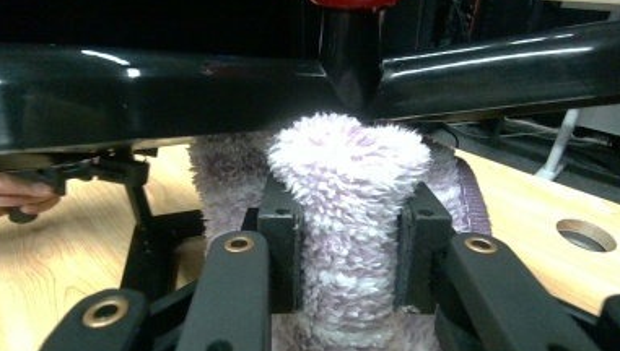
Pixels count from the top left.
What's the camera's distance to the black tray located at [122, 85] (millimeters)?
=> 75 millimeters.
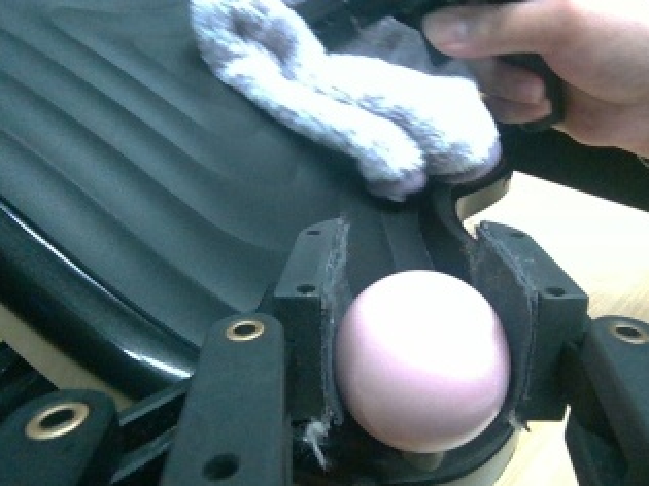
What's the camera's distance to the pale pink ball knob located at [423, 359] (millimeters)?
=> 74 millimeters.
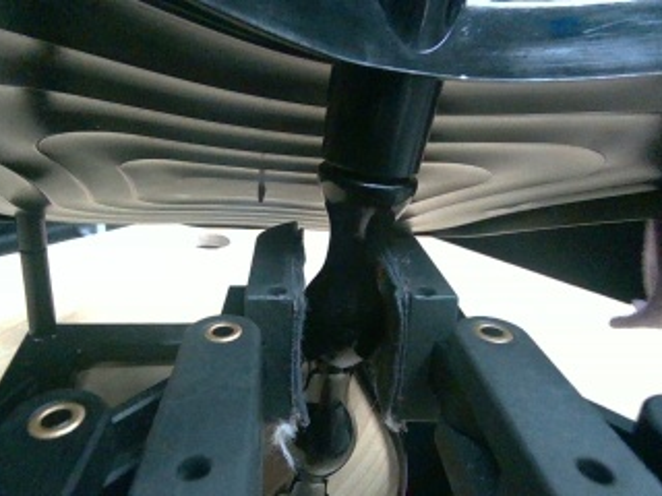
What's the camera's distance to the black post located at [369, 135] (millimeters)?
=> 76 millimeters.
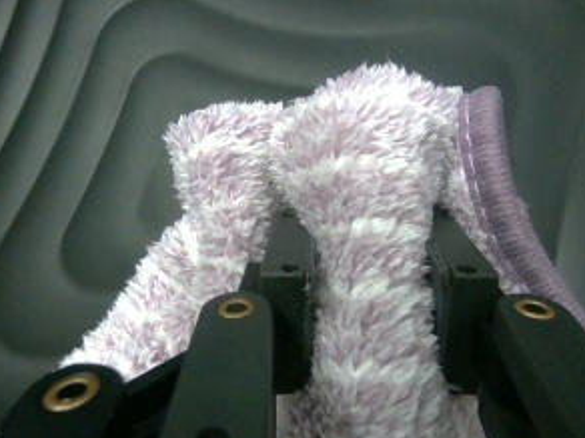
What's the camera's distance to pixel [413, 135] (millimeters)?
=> 98 millimeters.
